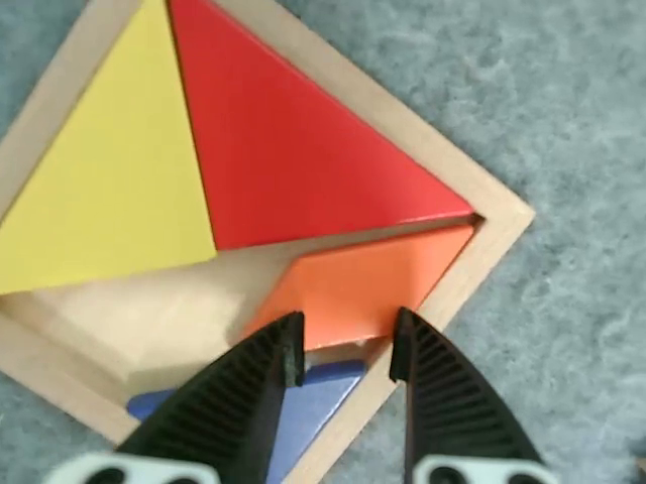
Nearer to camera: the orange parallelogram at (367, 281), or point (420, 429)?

point (420, 429)

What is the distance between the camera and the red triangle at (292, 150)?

0.116 meters

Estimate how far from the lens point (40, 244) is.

0.117 meters

